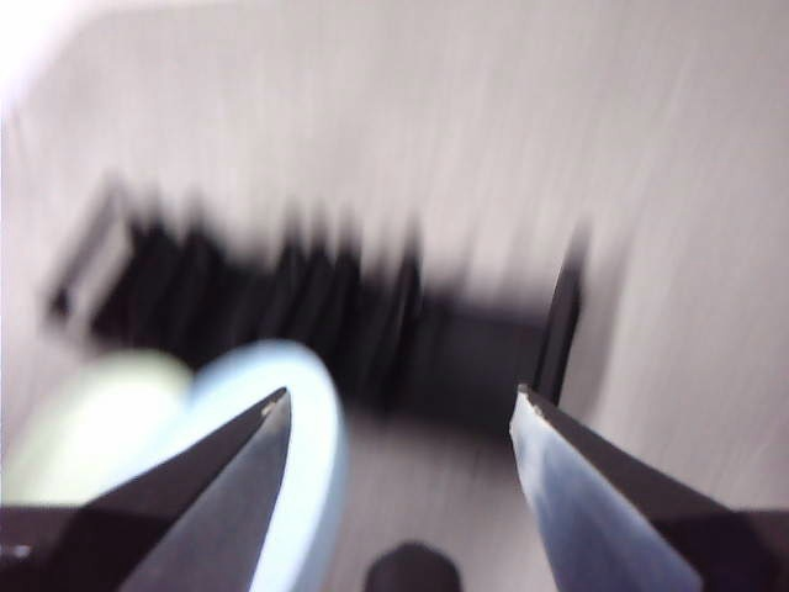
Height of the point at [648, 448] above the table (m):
0.00
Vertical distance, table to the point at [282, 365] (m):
0.03
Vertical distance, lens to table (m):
0.37
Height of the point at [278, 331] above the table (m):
0.08
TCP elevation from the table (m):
0.25
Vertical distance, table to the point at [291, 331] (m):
0.08
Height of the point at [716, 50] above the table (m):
0.00
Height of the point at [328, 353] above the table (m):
0.03
